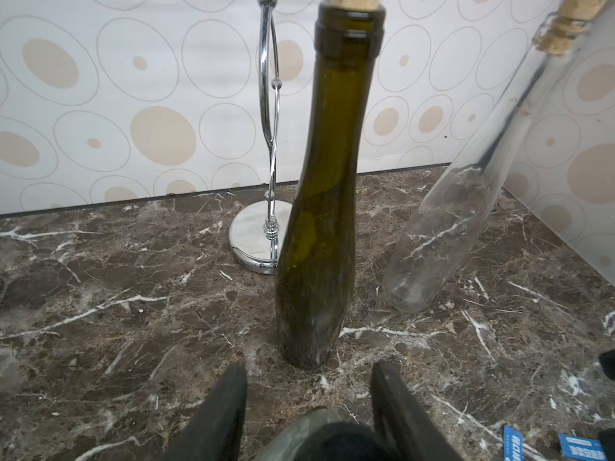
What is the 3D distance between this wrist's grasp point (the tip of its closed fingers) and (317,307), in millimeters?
118

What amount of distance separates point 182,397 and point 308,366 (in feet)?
0.483

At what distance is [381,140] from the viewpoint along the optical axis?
0.593 meters

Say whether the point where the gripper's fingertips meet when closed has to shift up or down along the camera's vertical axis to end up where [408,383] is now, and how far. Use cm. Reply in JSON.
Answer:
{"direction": "down", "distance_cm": 12.7}

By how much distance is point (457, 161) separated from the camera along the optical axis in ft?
0.830

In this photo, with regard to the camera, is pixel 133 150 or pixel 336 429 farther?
pixel 133 150

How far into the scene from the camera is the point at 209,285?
387 millimetres

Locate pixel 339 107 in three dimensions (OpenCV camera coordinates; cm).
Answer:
(1.5, -5.4, 12.1)

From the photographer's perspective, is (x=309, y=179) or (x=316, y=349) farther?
(x=316, y=349)

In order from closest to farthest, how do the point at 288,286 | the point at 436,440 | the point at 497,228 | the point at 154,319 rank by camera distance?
the point at 436,440, the point at 288,286, the point at 154,319, the point at 497,228

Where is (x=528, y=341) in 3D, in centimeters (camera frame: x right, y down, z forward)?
(31.1, 14.7, 36.5)

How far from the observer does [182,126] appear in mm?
460

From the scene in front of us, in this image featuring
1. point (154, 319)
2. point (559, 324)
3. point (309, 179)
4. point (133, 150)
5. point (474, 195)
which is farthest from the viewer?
point (133, 150)

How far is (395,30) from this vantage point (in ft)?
1.448

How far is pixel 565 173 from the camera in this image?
544 mm

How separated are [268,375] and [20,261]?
414 millimetres

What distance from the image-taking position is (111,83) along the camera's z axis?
0.389m

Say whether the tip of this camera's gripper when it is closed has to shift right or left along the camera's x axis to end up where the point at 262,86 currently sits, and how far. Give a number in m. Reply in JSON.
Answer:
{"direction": "left", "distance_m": 0.043}

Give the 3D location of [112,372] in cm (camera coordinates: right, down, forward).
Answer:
(-23.1, 15.8, 30.5)

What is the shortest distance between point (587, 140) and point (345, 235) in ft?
2.088

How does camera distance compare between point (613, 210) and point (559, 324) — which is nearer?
point (559, 324)

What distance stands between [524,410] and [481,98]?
1.853 ft

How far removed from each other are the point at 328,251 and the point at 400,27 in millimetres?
452

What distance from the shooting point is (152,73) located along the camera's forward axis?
0.395 m

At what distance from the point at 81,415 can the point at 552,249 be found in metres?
0.744

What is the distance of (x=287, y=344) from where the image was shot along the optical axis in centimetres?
28.8

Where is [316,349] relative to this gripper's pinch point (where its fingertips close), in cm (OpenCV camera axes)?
(1.0, 6.6, 17.5)
